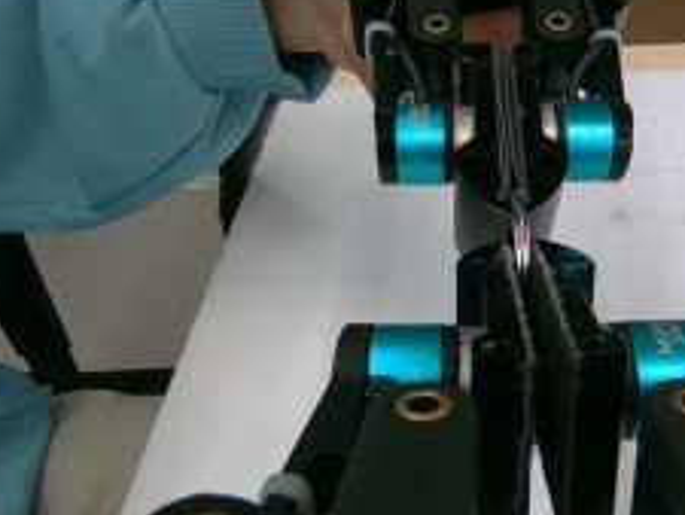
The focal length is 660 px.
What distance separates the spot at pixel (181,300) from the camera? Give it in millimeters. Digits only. 1418
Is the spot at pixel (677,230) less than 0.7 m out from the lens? yes
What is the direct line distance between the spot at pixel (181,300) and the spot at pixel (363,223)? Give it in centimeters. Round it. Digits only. 106
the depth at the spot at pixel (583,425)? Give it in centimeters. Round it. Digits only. 7
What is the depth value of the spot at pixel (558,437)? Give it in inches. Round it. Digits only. 3
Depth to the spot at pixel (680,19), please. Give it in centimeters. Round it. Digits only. 175
